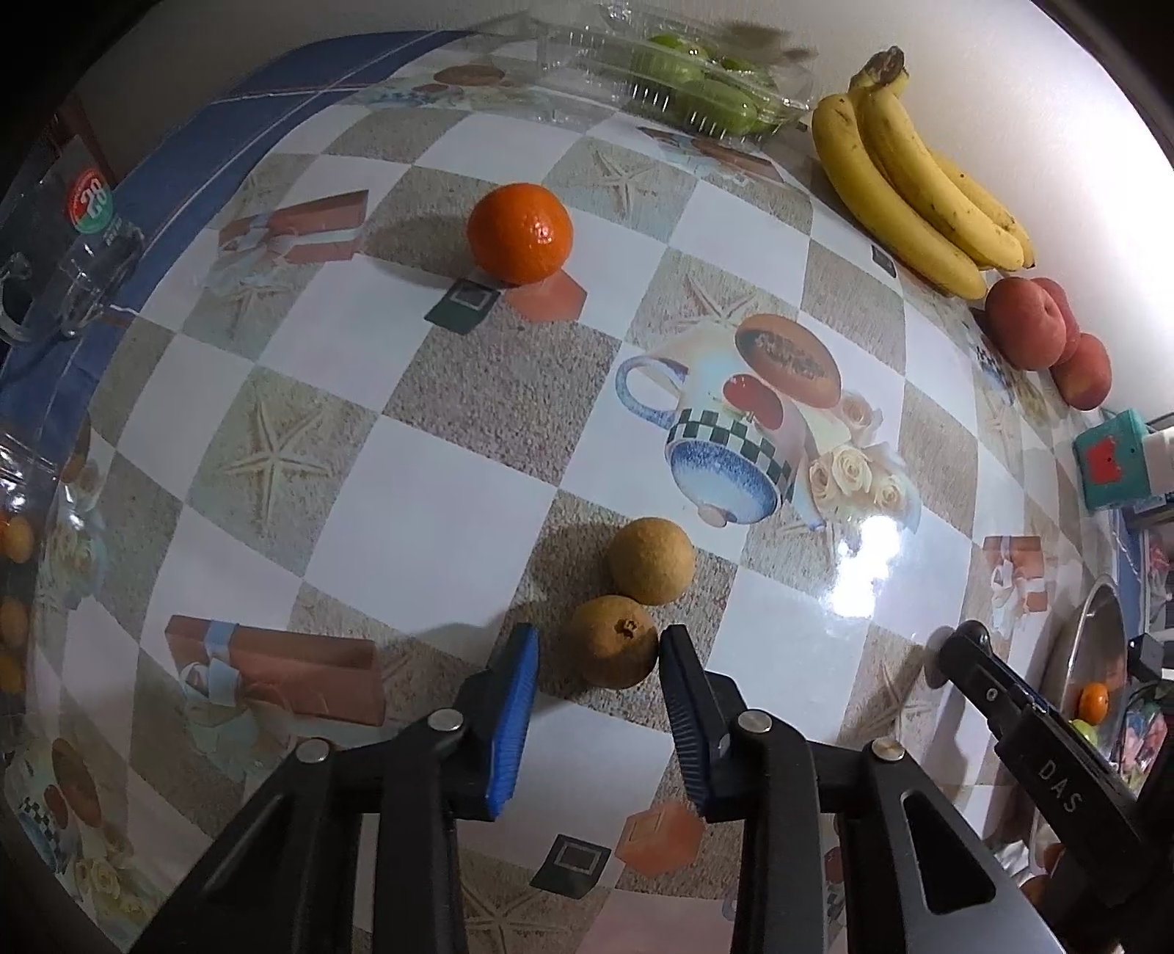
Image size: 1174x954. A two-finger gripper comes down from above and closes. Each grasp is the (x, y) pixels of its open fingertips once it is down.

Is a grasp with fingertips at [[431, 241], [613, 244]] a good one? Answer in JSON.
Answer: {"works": true}

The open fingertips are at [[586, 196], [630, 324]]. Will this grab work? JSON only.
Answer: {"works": false, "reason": "misses"}

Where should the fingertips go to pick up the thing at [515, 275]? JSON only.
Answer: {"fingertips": [[428, 260], [613, 261]]}

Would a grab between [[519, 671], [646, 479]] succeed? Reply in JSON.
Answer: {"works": false, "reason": "slips"}

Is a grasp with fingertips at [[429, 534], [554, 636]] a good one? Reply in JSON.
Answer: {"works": false, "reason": "finger_hits_object"}

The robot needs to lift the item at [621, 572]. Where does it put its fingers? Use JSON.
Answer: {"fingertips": [[553, 566], [689, 638]]}

